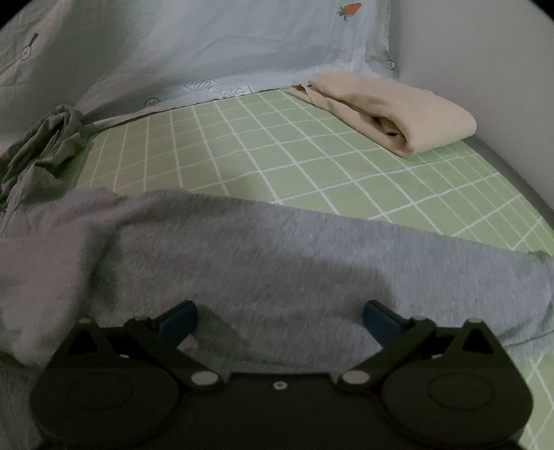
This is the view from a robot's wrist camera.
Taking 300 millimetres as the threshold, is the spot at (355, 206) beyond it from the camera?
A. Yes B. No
B

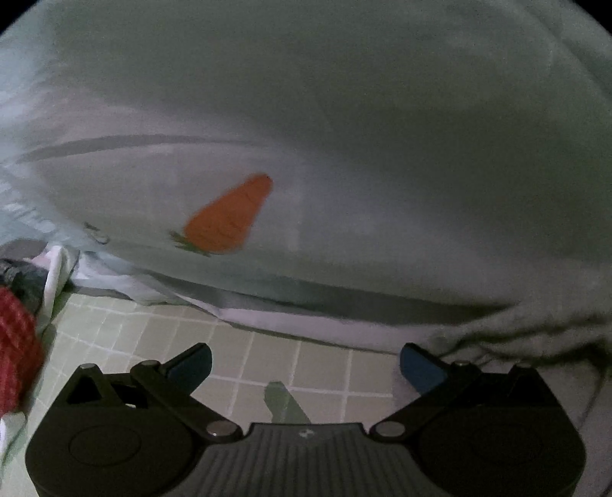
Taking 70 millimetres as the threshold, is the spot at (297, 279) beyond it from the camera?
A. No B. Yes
B

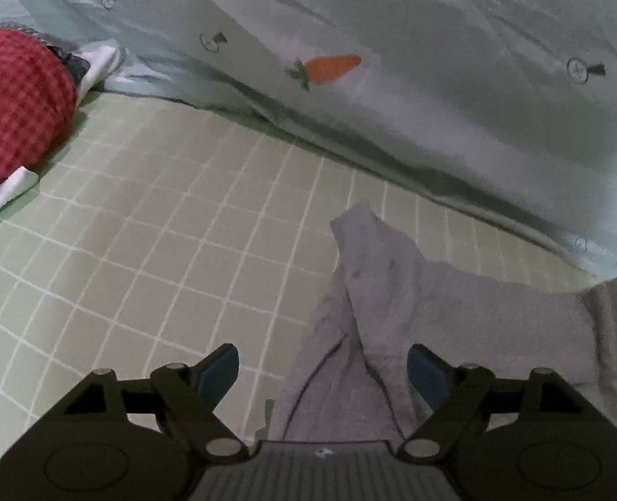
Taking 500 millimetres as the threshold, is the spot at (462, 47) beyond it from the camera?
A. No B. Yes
A

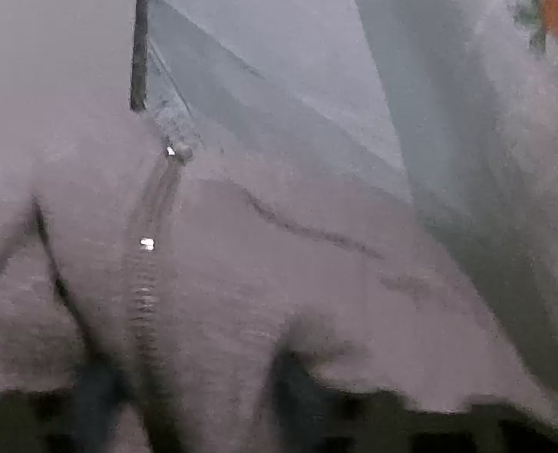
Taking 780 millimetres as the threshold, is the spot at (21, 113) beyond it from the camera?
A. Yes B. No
B

